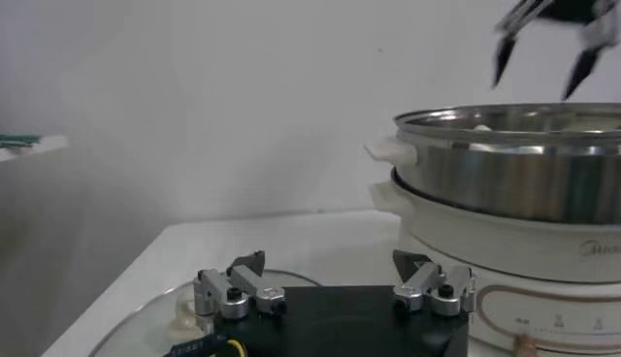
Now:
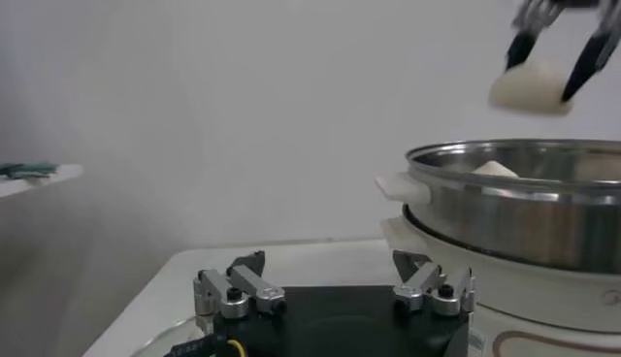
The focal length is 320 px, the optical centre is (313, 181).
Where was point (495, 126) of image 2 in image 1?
[486, 95]
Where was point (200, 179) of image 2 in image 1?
[188, 152]
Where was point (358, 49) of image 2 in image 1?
[347, 15]
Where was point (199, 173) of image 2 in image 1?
[187, 145]
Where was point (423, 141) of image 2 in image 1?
[414, 110]
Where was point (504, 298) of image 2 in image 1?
[488, 254]
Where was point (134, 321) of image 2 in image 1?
[125, 290]
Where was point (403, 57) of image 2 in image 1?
[393, 23]
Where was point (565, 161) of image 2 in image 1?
[553, 123]
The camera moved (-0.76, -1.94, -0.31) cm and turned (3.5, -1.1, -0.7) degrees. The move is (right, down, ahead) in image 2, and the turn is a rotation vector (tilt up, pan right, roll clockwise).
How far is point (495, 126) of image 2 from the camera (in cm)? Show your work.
Match in image 1: (486, 95)
Lens distortion: small
Without the rotation = (486, 95) rotated by (-3.5, 1.1, 0.7) degrees = (492, 117)
Disparity in y = 117 − 126 = -9 px, too small to triangulate
Depth ≈ 64.3 cm
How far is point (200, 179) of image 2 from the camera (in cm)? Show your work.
Match in image 1: (188, 152)
Lens distortion: small
Without the rotation = (188, 152) rotated by (-3.5, 1.1, 0.7) degrees = (196, 170)
Disparity in y = 170 − 179 = -9 px, too small to triangulate
Depth ≈ 64.9 cm
